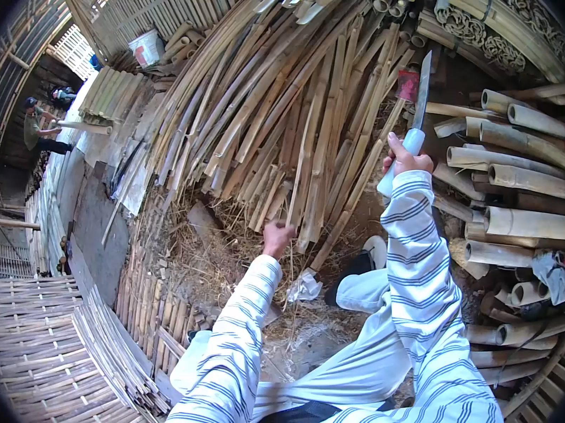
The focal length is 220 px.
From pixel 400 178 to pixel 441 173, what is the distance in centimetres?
51.9

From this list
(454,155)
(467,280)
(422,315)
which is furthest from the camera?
(467,280)

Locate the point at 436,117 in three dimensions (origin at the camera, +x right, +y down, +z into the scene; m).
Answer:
(0.575, -0.354, 0.612)

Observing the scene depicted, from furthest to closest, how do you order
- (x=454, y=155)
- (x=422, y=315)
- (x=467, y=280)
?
(x=467, y=280)
(x=454, y=155)
(x=422, y=315)

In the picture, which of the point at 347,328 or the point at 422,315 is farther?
the point at 347,328

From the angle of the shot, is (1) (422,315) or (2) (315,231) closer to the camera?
(1) (422,315)

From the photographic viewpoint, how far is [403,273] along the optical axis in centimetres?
29.7

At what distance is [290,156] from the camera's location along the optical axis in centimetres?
68.2

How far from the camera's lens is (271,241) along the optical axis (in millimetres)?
560

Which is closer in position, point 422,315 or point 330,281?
point 422,315

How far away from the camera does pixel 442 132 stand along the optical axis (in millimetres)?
602

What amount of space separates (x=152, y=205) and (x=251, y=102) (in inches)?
37.43

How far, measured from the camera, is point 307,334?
0.79m

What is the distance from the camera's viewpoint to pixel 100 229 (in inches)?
52.19

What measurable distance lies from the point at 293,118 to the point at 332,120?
0.13 meters

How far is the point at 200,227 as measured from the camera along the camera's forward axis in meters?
0.97

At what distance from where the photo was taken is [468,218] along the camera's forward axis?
54.5 cm

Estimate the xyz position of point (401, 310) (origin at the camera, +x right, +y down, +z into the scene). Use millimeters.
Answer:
(195, 164, 294)

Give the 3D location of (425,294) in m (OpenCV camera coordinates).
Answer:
(0.212, 0.123, 0.255)

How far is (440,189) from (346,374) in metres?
0.67

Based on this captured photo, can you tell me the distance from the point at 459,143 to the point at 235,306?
0.92 meters

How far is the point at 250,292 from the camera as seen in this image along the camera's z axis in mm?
429

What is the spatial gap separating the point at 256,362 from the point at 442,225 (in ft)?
2.38
